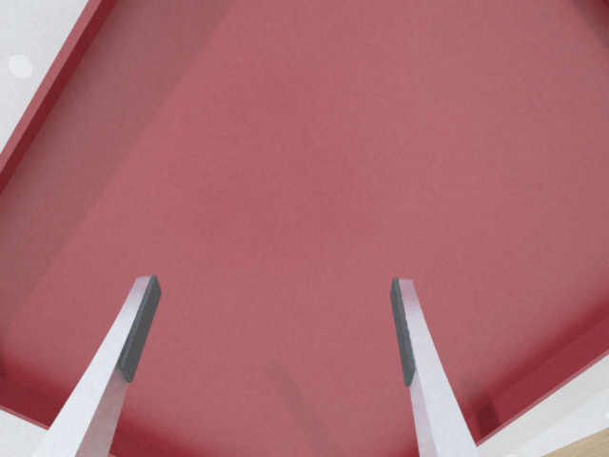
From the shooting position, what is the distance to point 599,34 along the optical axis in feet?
0.42

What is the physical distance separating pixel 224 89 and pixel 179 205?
4.1cm

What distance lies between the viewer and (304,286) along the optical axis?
16.4 centimetres

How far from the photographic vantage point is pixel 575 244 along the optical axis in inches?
6.35

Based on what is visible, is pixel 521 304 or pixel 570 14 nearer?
pixel 570 14

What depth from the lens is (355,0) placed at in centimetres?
12.3

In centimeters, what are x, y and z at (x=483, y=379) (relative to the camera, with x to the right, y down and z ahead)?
(7.6, 6.4, 18.9)

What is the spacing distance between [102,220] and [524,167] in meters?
0.14

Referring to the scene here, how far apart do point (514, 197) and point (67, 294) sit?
0.16 meters

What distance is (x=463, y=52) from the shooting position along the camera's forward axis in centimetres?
13.0

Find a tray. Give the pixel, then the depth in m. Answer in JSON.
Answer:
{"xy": [309, 216], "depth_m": 0.152}

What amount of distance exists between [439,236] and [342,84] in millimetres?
63

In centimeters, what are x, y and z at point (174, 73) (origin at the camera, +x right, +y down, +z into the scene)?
(-3.8, -4.5, 12.9)

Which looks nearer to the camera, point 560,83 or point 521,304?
point 560,83

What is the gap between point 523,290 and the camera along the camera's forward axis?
0.17m

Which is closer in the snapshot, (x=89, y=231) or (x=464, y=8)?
(x=464, y=8)

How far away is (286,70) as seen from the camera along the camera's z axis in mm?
130

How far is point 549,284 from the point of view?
16.9cm
